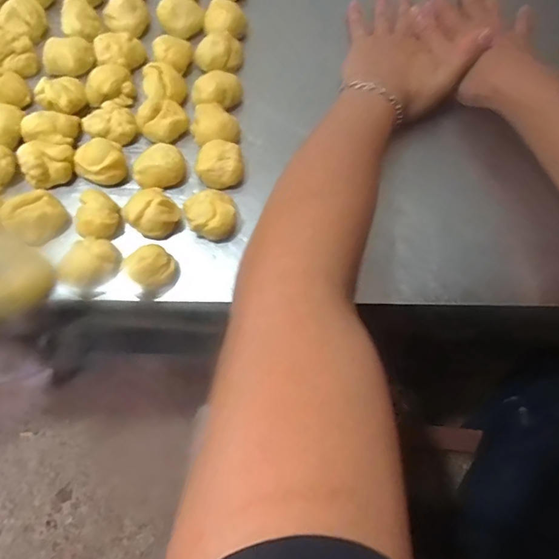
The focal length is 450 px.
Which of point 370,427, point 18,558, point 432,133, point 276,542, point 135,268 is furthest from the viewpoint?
point 18,558

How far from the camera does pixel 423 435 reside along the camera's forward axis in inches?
26.91

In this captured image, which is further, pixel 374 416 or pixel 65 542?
pixel 65 542

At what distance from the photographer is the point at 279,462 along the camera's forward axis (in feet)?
0.57

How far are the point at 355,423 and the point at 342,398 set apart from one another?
12 mm

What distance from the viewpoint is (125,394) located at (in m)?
1.08

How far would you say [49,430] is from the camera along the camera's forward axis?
1065 millimetres

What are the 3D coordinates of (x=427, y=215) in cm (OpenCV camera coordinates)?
(14.0, -6.1, 42.8)

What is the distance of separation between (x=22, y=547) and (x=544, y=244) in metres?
1.14

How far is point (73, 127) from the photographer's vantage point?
1.402 feet

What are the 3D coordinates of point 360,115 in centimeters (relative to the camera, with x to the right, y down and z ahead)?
(6.6, -13.5, 37.1)

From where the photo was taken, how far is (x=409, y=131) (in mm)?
483

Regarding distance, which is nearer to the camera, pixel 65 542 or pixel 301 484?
pixel 301 484

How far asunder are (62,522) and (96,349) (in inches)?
14.90

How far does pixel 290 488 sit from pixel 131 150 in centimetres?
36.6

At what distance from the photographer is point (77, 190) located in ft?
1.39

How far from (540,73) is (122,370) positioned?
1000 millimetres

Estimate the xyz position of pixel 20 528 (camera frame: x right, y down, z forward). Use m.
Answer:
(-0.564, 0.542, 0.986)

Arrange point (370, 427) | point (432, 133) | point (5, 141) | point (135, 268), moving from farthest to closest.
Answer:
point (432, 133) → point (5, 141) → point (135, 268) → point (370, 427)

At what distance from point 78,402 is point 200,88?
2.919 ft

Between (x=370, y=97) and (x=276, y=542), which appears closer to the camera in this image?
(x=276, y=542)

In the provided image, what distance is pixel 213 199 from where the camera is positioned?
39.2 cm

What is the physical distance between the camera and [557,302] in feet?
1.32
